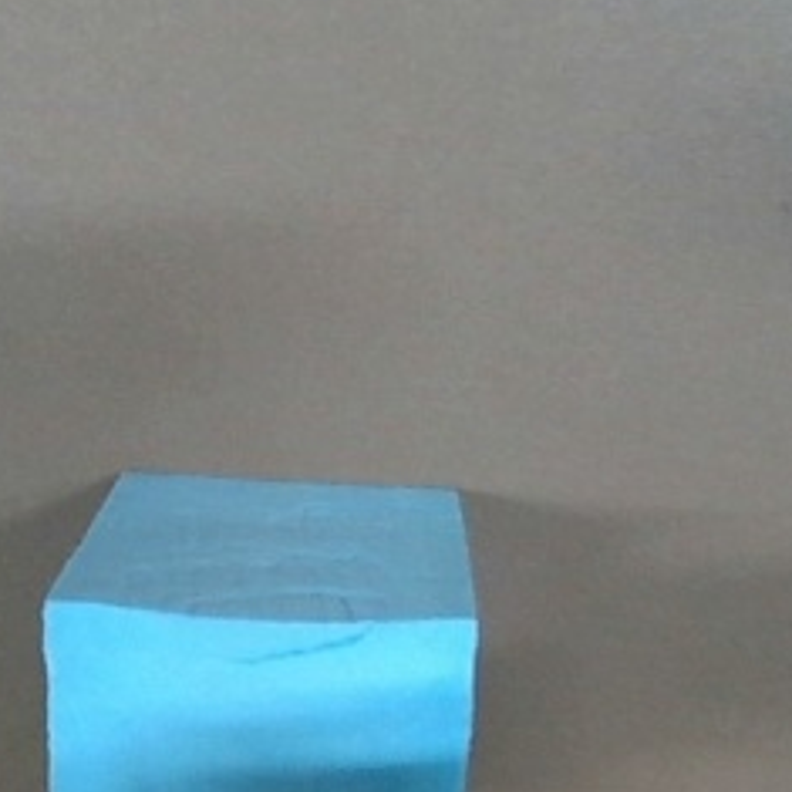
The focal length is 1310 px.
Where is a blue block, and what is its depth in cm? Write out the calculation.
Location: (257, 642)
Endpoints: (47, 714), (468, 731)
Apparent size = √((468 - 47)² + (731 - 714)²) = 421 px
True size ≈ 5.8 cm
Depth = focal length · true size / apparent size = 1310 · 5.8 / 421 = 18.0 cm
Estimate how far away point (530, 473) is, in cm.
23.2
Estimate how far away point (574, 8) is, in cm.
21.0
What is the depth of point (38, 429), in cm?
23.0
